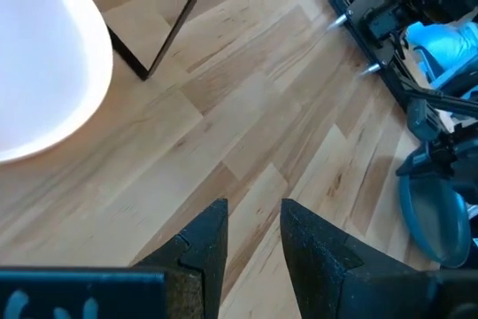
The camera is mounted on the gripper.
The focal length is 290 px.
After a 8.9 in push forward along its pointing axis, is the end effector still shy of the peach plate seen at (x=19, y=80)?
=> no
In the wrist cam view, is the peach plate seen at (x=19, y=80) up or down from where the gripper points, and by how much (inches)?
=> up by 1.6
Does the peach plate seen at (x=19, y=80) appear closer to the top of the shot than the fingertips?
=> yes
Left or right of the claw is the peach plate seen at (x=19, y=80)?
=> left
